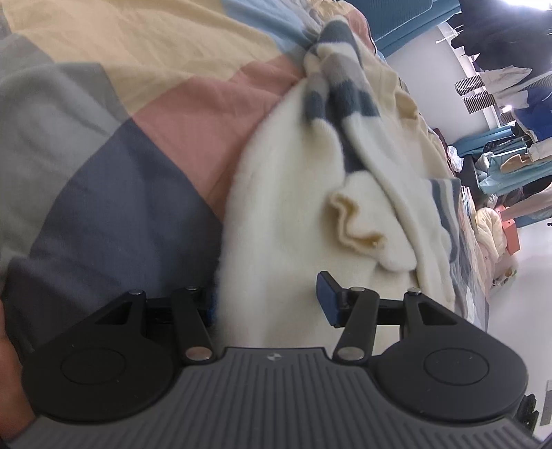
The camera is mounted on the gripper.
What's the as-the-crow-flies distance from the cream knit sweater at pixel x=293, y=207 to point x=110, y=135? A rough figure will do.

13 cm

How far back from the lens is point x=184, y=136? A rough figure will do.

15 cm

Find the depth of point x=184, y=165. A rough figure will do.

15 cm

Work out how far the cream knit sweater at pixel x=293, y=207 is from the camera's viewpoint. A rough figure will do.

18 cm

If you measured from the camera, would the patchwork quilt at pixel x=104, y=155 or point x=488, y=270 be closer?

the patchwork quilt at pixel x=104, y=155

Of point x=461, y=92 and point x=392, y=131, which lies nearer to the camera?

point x=392, y=131

